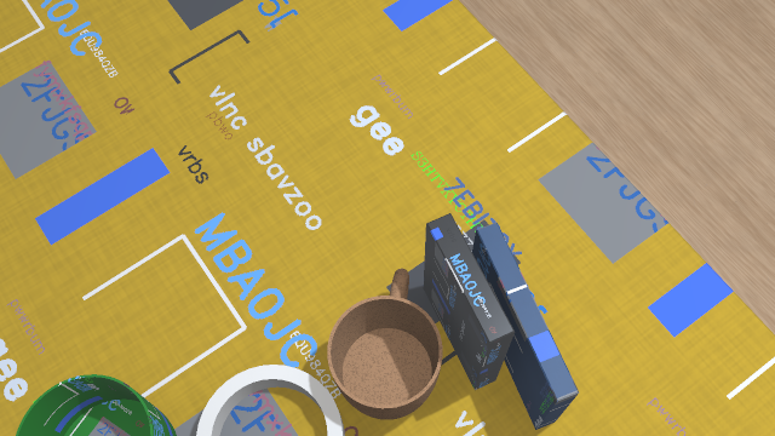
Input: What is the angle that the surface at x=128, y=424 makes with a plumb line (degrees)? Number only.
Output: 90
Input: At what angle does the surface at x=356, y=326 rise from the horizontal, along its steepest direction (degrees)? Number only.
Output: 86
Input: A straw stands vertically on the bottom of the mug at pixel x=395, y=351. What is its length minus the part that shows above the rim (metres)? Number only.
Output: 0.054
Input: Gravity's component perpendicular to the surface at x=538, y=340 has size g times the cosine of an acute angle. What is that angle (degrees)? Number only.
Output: 1
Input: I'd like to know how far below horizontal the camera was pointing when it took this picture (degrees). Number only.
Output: 66
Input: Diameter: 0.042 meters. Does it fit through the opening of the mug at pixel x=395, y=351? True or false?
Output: True.
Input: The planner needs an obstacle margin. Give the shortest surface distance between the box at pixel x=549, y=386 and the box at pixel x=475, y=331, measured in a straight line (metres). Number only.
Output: 0.011
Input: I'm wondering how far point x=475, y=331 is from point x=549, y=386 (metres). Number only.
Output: 0.053
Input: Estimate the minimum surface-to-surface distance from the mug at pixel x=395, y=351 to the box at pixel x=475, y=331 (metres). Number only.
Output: 0.010
